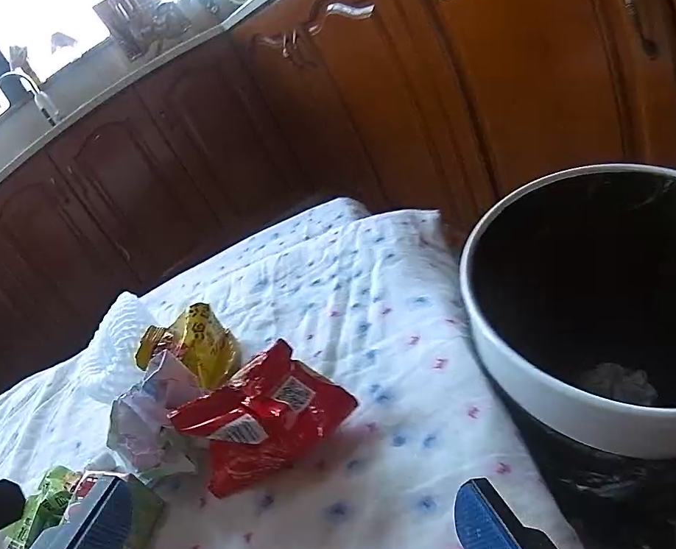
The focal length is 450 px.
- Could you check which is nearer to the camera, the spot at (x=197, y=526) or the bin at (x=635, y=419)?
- the bin at (x=635, y=419)
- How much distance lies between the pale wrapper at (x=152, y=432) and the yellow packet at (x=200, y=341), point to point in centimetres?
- ~7.6 cm
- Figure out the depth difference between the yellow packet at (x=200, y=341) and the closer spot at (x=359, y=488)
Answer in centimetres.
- ~8.5 cm
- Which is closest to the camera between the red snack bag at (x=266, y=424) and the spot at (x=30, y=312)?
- the red snack bag at (x=266, y=424)
